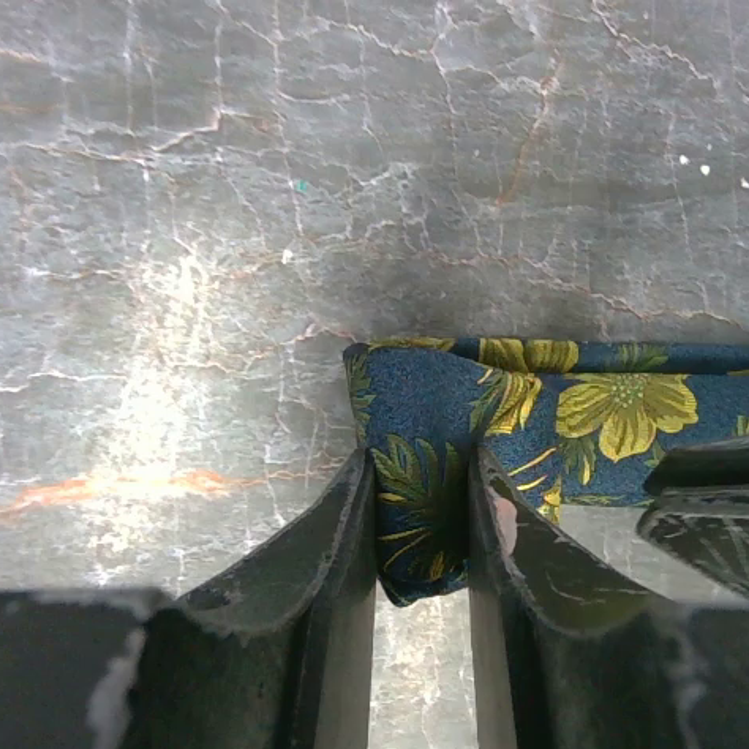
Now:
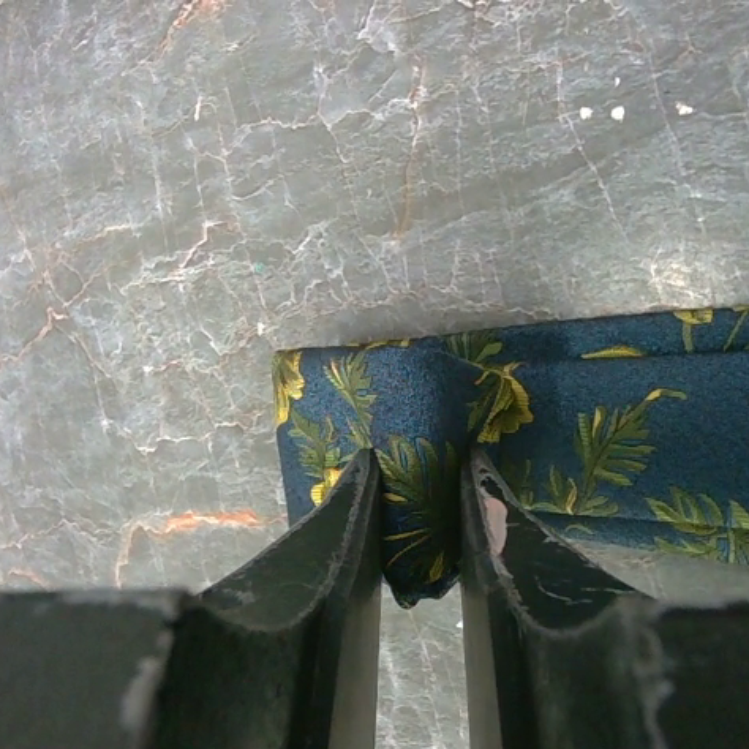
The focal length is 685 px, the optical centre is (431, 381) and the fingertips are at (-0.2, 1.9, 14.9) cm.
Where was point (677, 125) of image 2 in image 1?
[739, 193]
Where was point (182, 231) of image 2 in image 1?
[169, 104]
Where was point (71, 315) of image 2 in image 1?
out of view
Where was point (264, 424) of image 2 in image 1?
[265, 369]
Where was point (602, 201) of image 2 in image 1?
[682, 229]
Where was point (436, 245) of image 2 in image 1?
[538, 223]
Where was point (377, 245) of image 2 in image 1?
[474, 205]
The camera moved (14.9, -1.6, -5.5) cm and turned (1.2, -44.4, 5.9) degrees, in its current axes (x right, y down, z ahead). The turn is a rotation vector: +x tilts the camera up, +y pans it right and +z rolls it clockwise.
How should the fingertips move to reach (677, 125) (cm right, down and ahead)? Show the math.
In image 1: (739, 193)
Lens distortion: small
Corrected for the turn = (739, 193) rotated by (-1.2, 44.4, -5.9) degrees = (2067, -174)
Shift in x = 2067 - 677 = 1390 px
Pixels from centre = 2067 - 431 = 1636 px
Depth = (focal length * move right - pixels from centre * move ahead) / shift = (685 * 14.9 - 1636 * (-5.5)) / 1390 = (10206.5 - (-8998)) / 1390 = 19204.5 / 1390 = 13.8 cm
Right of the camera = (x - centre x) * depth / focal length = (677 - 431) * 13.8 / 685 = 5.0 cm
Down from the camera = (y - centre y) * depth / focal length = (125 - 381) * 13.8 / 685 = -5.2 cm
From the fingertips = (right, down, depth) - fingertips = (5.0, -5.2, 13.8) - (-0.2, 1.9, 14.9) = (5.2, -7.1, -1.1) cm
Would the fingertips close on that exact spot? no
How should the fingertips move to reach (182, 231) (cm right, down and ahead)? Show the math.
In image 1: (169, 104)
Lens distortion: small
Corrected for the turn = (169, 104) rotated by (-1.2, 44.4, -5.9) degrees = (699, 120)
Shift in x = 699 - 182 = 517 px
Pixels from centre = 699 - 431 = 268 px
Depth = (focal length * move right - pixels from centre * move ahead) / shift = (685 * 14.9 - 268 * (-5.5)) / 517 = (10206.5 - (-1474)) / 517 = 11680.5 / 517 = 22.6 cm
Right of the camera = (x - centre x) * depth / focal length = (182 - 431) * 22.6 / 685 = -8.2 cm
Down from the camera = (y - centre y) * depth / focal length = (231 - 381) * 22.6 / 685 = -4.9 cm
From the fingertips = (right, down, depth) - fingertips = (-8.2, -4.9, 22.6) - (-0.2, 1.9, 14.9) = (-8.0, -6.8, 7.7) cm
Would the fingertips close on that exact spot? no
